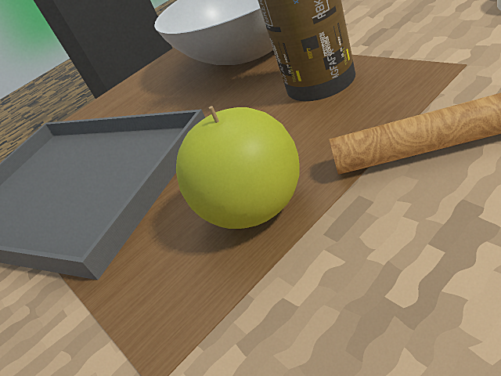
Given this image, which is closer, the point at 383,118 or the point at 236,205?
the point at 236,205

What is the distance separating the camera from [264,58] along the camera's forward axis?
493 millimetres

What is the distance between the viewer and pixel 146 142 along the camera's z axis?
0.426 m

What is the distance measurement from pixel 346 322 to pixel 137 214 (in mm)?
185

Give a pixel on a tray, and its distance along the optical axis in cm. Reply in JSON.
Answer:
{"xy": [85, 189], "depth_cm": 39.8}

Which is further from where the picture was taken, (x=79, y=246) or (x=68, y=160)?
(x=68, y=160)

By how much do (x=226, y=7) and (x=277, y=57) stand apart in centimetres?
23.8

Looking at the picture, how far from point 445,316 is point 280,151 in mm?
121

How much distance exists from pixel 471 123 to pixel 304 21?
150 millimetres

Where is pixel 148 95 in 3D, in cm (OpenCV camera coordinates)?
(-12.4, -11.2, 52.5)

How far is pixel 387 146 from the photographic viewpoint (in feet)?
0.907

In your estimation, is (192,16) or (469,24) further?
(192,16)

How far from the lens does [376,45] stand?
1.404 feet

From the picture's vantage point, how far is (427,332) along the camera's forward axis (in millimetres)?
200

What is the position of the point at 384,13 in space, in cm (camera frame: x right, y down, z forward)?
(14.9, -19.3, 47.9)

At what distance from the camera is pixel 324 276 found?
242mm

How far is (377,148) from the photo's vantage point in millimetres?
278

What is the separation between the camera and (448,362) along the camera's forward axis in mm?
187
